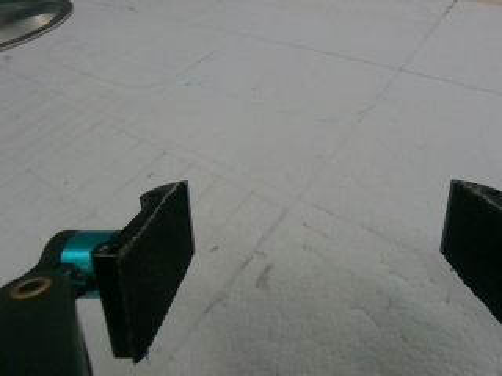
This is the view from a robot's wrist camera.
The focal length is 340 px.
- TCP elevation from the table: 3 cm
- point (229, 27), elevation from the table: 0 cm
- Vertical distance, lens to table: 12 cm
